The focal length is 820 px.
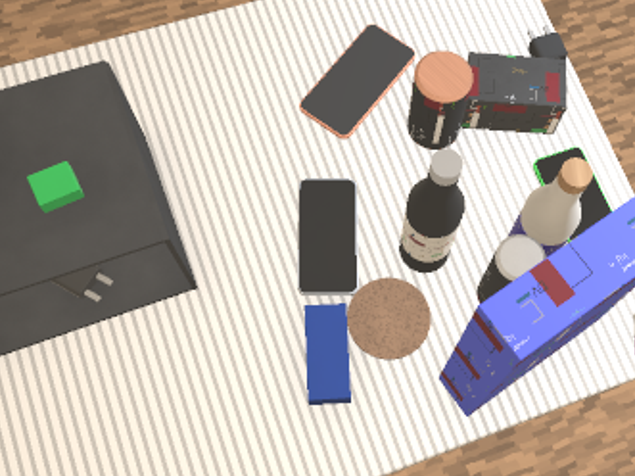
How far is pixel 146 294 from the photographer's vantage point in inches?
37.54

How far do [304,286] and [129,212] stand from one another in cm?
22.2

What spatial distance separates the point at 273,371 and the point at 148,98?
0.376 m

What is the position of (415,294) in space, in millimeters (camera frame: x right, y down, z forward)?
(114, 66, 944)

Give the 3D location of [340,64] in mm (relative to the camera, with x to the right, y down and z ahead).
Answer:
(31, -218, 1051)

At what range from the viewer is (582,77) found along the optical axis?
72.76 inches

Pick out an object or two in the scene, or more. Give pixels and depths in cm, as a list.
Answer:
- bottle (555, 208): 79.1 cm
- can (438, 98): 90.2 cm
- box (517, 93): 96.0 cm

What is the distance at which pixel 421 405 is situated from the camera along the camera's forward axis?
0.901 m

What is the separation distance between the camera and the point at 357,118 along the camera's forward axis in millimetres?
1023

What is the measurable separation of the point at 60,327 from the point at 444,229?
44.0 centimetres

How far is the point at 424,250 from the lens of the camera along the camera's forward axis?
0.887 m

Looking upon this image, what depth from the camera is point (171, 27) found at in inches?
42.69

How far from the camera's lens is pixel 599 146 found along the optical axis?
3.311 ft

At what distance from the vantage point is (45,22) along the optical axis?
1.930 meters

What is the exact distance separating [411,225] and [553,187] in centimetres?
15.5
